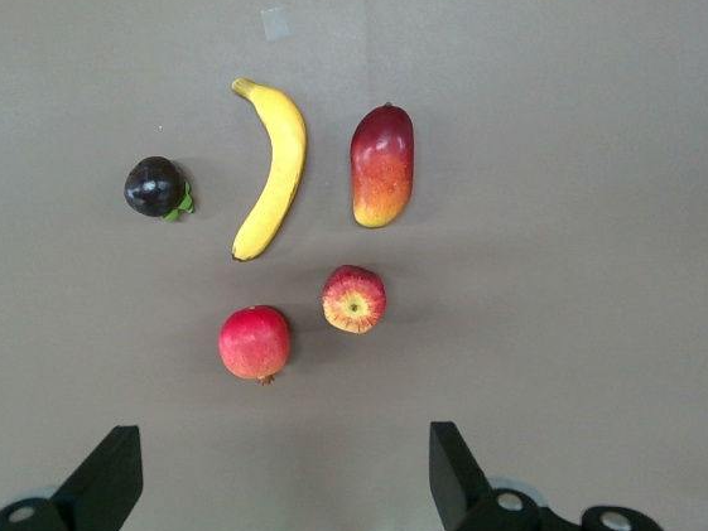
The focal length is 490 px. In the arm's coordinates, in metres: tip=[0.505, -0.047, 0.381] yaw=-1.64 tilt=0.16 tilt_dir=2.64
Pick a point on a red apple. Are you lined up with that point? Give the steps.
Red apple: at (354, 298)
Where the gripper would land: (333, 226)
Gap right in the picture ≈ 0.022 m
Gap up in the picture ≈ -0.064 m
Picture right, in the arm's axes = (cos(yaw), sin(yaw)) = (cos(-1.64), sin(-1.64)) = (-0.069, -0.998)
Picture up, in the arm's axes = (-sin(yaw), cos(yaw)) = (0.998, -0.069)
Move = gap right × picture right + gap up × picture up = 0.022 × (-0.069, -0.998) + (-0.064) × (0.998, -0.069) = (-0.065, -0.018) m
Target = tip + move = (0.505, -0.047) + (-0.065, -0.018) = (0.440, -0.065) m
Distance to move = √((-0.065)² + (-0.018)²) = 0.067 m
Lined up (within 0.02 m)? 0.067 ≥ 0.02, so no
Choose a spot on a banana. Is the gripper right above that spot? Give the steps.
Banana: at (283, 121)
Where the gripper would land: (333, 226)
Gap right in the picture ≈ -0.048 m
Gap up in the picture ≈ 0.113 m
Picture right, in the arm's axes = (cos(yaw), sin(yaw)) = (cos(-1.64), sin(-1.64)) = (-0.069, -0.998)
Picture up, in the arm's axes = (-sin(yaw), cos(yaw)) = (0.998, -0.069)
Move = gap right × picture right + gap up × picture up = -0.048 × (-0.069, -0.998) + 0.113 × (0.998, -0.069) = (0.116, 0.040) m
Target = tip + move = (0.505, -0.047) + (0.116, 0.040) = (0.621, -0.007) m
Distance to move = √(0.116² + 0.040²) = 0.123 m
Lined up (within 0.02 m)? 0.123 ≥ 0.02, so no
